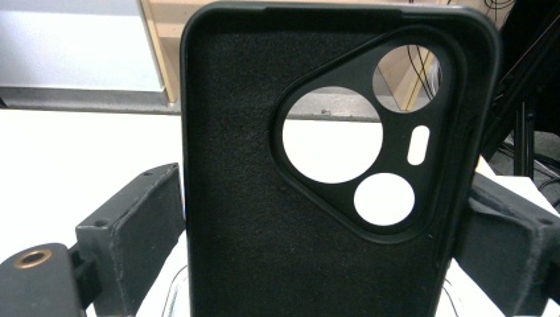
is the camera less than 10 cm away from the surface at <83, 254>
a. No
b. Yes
b
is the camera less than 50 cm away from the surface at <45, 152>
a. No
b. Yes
b
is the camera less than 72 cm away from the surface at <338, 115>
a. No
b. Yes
a
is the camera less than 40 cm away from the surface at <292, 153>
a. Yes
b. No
a
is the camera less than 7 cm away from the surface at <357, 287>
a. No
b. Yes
a
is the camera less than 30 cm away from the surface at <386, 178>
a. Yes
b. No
a
